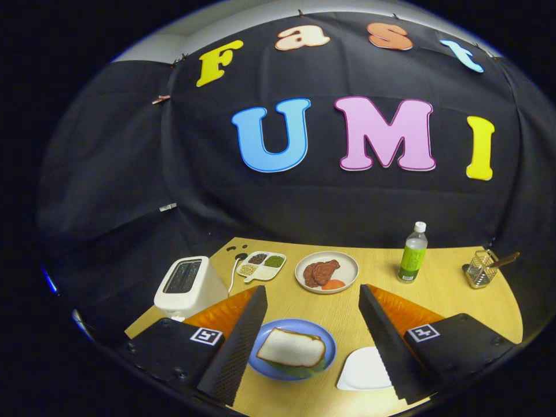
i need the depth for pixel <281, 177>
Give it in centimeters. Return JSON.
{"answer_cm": 75.0}

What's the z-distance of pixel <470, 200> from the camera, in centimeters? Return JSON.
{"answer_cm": 44.0}

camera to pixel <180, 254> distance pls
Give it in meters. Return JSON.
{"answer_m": 1.054}

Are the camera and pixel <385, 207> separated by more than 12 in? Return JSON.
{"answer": true}

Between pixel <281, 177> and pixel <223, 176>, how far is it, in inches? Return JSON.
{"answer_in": 11.9}

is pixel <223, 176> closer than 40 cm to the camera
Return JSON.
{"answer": false}

